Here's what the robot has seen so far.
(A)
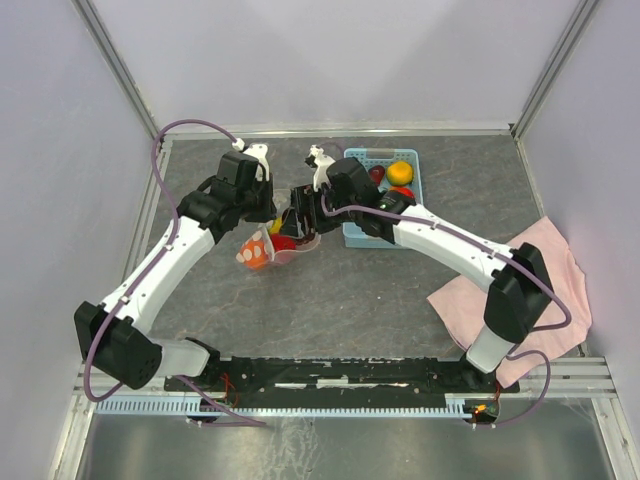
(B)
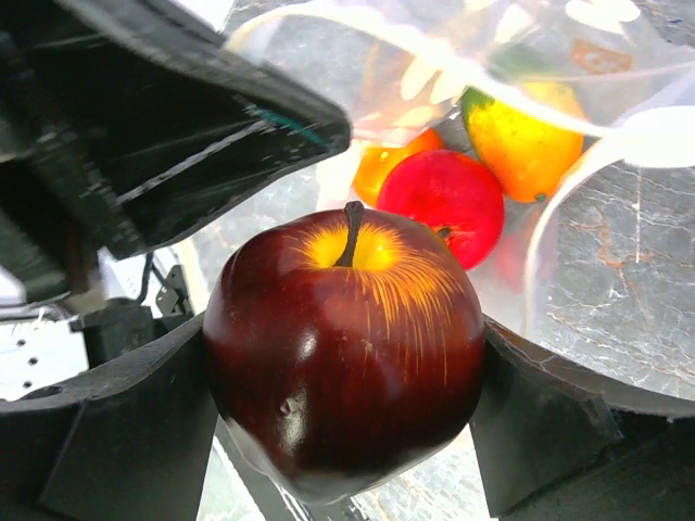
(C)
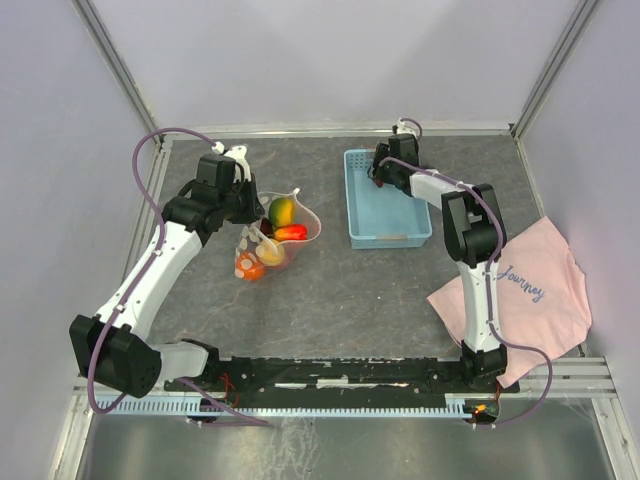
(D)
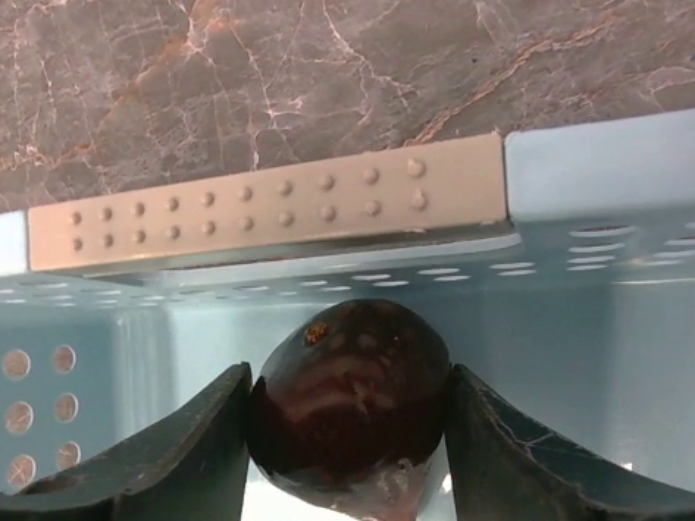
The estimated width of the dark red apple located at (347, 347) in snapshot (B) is 69mm.
